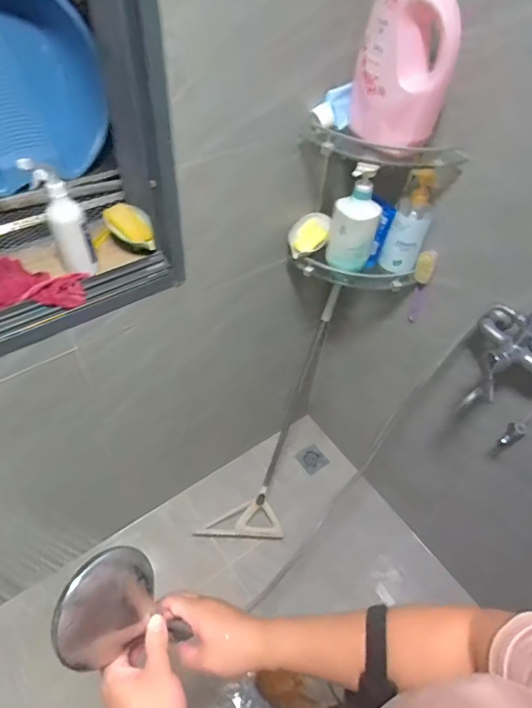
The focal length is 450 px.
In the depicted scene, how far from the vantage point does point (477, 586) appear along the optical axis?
4.712ft

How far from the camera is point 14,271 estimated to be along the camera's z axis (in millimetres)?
922

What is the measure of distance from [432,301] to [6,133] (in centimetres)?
113.1

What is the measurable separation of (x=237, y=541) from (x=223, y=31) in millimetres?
1439

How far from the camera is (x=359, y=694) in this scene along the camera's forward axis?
457 mm

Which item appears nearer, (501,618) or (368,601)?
(501,618)

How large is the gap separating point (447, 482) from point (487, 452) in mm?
205

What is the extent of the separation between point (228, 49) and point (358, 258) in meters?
0.487

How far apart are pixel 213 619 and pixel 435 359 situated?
86.0cm

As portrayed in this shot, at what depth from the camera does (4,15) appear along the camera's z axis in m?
1.038

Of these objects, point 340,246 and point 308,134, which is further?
point 340,246

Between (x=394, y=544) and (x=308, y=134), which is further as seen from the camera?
(x=394, y=544)

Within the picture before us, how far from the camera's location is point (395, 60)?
707mm

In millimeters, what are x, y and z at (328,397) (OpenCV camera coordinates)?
(226, 157, 1614)

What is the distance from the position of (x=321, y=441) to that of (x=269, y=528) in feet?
1.405

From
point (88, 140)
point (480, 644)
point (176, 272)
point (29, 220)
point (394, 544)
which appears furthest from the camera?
point (394, 544)

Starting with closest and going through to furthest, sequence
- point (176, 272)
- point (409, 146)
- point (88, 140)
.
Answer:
point (409, 146) < point (176, 272) < point (88, 140)

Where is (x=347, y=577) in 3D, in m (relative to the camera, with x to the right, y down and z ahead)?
(0.261, 0.720, 1.438)

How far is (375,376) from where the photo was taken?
1.365m

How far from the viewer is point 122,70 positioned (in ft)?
2.401

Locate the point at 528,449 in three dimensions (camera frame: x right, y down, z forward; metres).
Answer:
(0.600, 0.217, 1.022)

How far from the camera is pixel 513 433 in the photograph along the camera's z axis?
3.391 feet

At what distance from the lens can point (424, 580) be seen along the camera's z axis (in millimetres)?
1666
